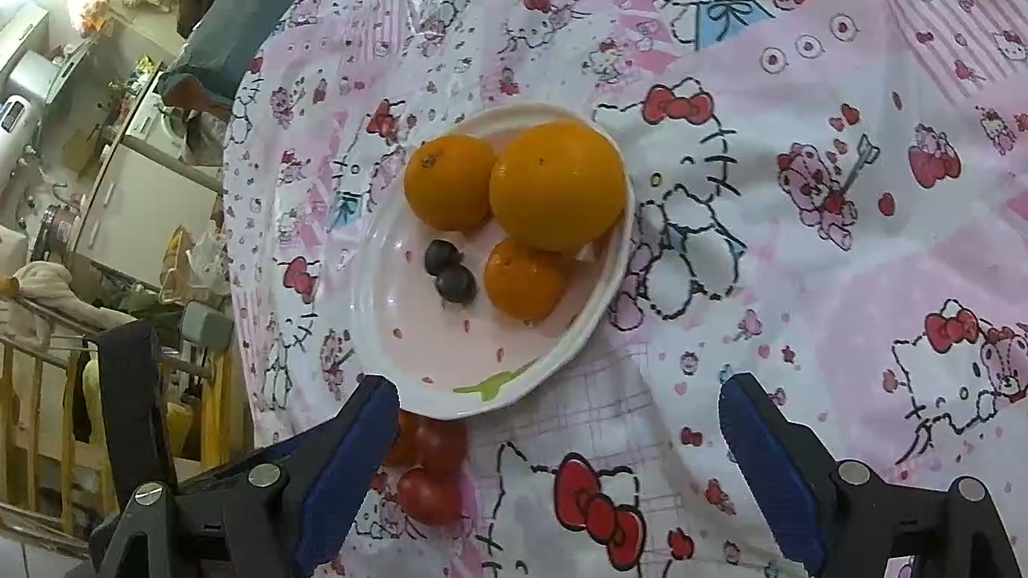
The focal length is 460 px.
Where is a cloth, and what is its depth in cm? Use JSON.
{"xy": [902, 189], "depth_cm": 16.4}
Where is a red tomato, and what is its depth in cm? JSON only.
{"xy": [429, 499], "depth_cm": 21.8}
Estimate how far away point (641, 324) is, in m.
0.202
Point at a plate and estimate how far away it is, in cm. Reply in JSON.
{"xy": [454, 361], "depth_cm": 25.6}
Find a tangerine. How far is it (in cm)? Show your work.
Pixel: (558, 183)
Opposite edges: (489, 186), (625, 186)
Span in pixels = 625 − 489 = 136 px
True span ≈ 6.3 cm
Depth = focal length × true span / span in pixels = 460 × 6.3 / 136 = 21.3 cm
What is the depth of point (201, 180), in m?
2.059
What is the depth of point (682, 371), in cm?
17.9
